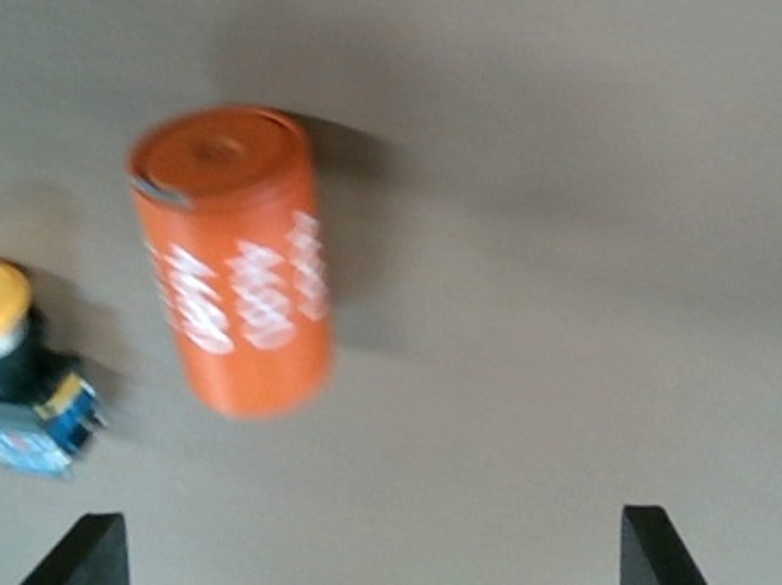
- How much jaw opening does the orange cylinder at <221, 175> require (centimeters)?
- About 4.1 centimeters across.
